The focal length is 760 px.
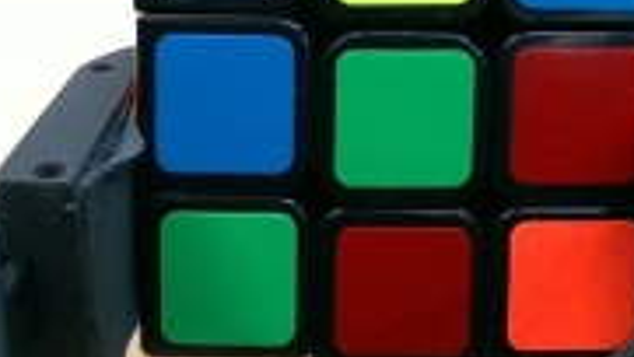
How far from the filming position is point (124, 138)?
0.088 m

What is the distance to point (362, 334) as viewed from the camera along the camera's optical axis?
0.094 metres

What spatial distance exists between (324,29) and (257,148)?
0.053 feet

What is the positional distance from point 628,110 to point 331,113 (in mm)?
34

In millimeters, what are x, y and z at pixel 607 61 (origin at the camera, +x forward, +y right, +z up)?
(87, 33, 14)

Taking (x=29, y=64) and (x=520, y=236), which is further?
(x=29, y=64)

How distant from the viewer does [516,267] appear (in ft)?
0.300

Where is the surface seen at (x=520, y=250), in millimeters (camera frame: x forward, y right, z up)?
(91, 24, -8)

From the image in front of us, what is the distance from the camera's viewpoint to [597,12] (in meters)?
0.086

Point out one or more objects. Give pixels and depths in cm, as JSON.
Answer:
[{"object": "scrambled colour cube", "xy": [404, 96], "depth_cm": 8.7}]

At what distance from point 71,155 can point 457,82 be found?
43mm

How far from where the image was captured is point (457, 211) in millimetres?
90

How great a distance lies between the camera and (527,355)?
94 mm

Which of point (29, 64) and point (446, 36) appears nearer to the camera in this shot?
point (446, 36)

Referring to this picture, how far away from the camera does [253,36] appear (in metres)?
0.086

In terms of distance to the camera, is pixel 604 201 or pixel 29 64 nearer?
pixel 604 201

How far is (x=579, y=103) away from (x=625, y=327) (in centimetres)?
2.8

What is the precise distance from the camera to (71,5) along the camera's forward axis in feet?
1.396
